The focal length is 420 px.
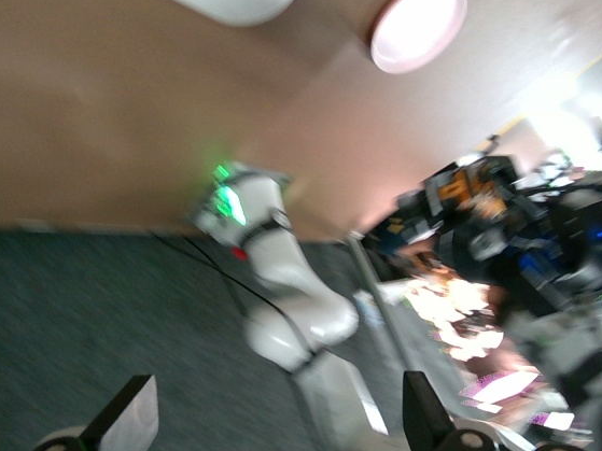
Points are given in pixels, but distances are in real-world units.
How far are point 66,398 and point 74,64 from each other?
1.876ft

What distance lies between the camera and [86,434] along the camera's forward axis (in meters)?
0.117

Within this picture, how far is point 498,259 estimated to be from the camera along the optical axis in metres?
0.318

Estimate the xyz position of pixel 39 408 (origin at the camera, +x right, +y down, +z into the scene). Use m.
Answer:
(-0.446, 0.312, 0.713)

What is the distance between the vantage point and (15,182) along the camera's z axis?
703 millimetres

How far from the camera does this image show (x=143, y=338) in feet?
2.997

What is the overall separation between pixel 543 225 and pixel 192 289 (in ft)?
3.019

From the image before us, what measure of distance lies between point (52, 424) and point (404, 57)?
926 millimetres

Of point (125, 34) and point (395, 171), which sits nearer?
point (125, 34)

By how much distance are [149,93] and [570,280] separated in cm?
61.6

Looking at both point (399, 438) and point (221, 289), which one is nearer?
point (399, 438)

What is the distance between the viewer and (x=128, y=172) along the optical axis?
2.612 ft

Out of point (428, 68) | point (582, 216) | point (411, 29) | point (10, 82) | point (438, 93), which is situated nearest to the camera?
point (582, 216)

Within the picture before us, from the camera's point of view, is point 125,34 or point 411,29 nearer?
point 125,34

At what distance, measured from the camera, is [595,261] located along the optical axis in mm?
275

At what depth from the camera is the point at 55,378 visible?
75.3 cm

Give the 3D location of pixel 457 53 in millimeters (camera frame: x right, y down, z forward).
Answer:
(337, -372, 888)

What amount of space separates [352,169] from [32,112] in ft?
2.524

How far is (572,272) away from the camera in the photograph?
28.4cm

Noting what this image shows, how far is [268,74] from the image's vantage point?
0.726 metres

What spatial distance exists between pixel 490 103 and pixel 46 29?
1.063 metres

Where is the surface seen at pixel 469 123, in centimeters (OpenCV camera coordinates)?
(48.7, -29.7, 119.6)

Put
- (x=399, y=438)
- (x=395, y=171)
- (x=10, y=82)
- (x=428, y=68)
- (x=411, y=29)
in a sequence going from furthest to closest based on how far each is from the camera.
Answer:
(x=395, y=171)
(x=428, y=68)
(x=411, y=29)
(x=399, y=438)
(x=10, y=82)
